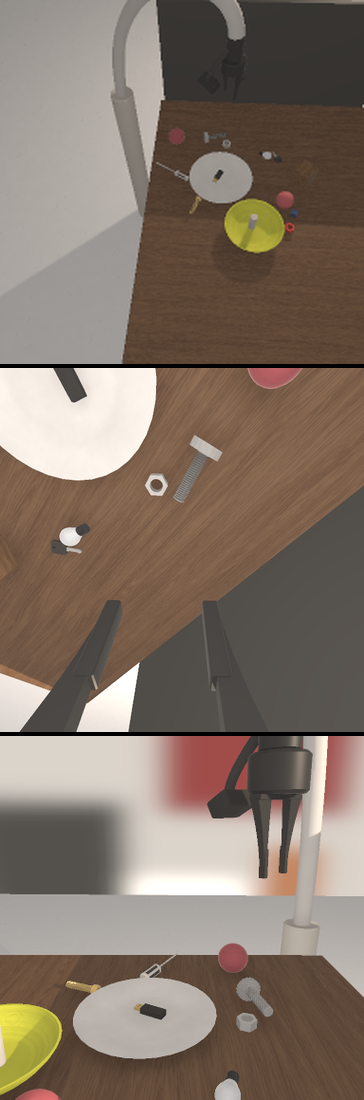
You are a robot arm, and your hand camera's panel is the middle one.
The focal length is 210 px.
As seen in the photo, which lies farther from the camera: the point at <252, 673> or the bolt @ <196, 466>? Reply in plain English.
Of the point at <252, 673> and the bolt @ <196, 466>, the camera is farther from the point at <252, 673>.
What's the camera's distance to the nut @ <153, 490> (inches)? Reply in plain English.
The nut @ <153, 490> sits 11.1 inches from the camera.
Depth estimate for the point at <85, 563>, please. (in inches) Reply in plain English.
The camera is separated from the point at <85, 563> by 13.7 inches.
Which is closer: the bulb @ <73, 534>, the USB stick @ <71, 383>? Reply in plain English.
Of the bulb @ <73, 534> and the USB stick @ <71, 383>, the one in front from the camera's view is the USB stick.
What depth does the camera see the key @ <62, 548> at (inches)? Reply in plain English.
Relative to the camera, the key @ <62, 548> sits at a depth of 13.0 inches.
